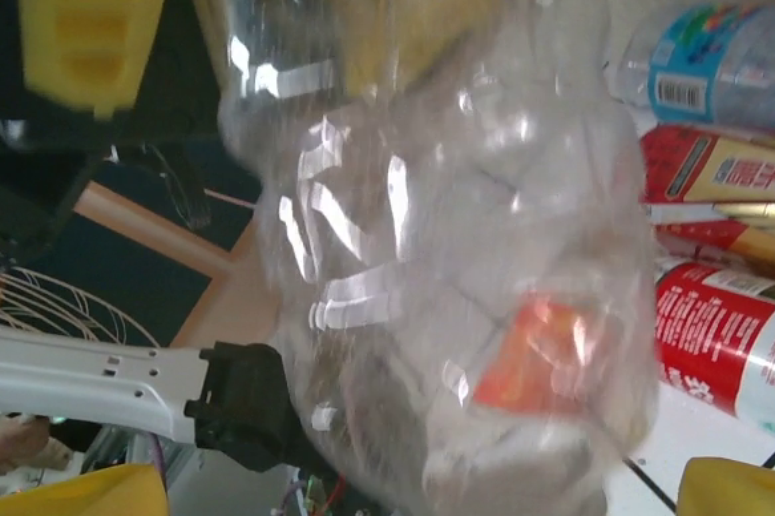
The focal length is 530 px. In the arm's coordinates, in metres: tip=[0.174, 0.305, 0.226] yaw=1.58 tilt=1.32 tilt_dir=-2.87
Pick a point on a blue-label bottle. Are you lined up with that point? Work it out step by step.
Blue-label bottle: at (742, 57)
Spot straight below the gripper: below the image
Gap right in the image ≈ 0.101 m
Gap up in the image ≈ 0.235 m
Image right, in the arm's axes = (cos(yaw), sin(yaw)) = (cos(1.58), sin(1.58)) = (-0.009, 1.000)
Image up, in the arm's axes = (-sin(yaw), cos(yaw)) = (-1.000, -0.009)
Move = gap right × image right + gap up × image up = 0.101 × (-0.009, 1.000) + 0.235 × (-1.000, -0.009) = (-0.236, 0.099) m
New position = tip + move = (0.174, 0.305) + (-0.236, 0.099) = (-0.062, 0.404) m
Distance to move = √((-0.236)² + 0.099²) = 0.256 m
Lined up (within 0.02 m)? 0.256 ≥ 0.02, so no
